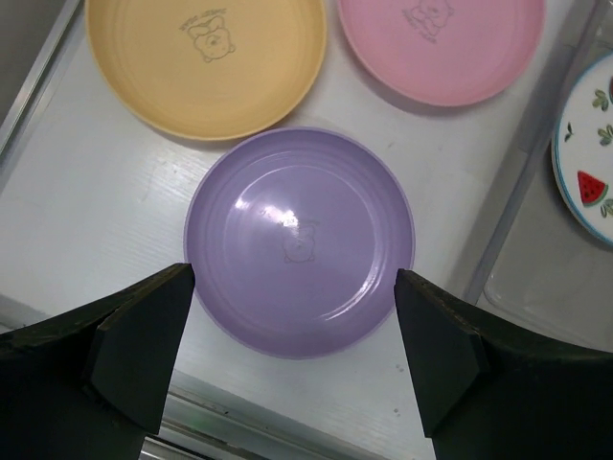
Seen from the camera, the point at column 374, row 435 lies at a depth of 352 millimeters.
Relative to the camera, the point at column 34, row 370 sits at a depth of 65 millimeters.
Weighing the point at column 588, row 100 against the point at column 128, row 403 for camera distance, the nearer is the point at column 128, row 403.
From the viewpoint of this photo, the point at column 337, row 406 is 348 millimeters away.
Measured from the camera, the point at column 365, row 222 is 348 millimeters away.
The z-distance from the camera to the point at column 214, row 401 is 339 millimeters.
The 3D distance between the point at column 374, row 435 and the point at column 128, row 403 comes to 312 millimeters.
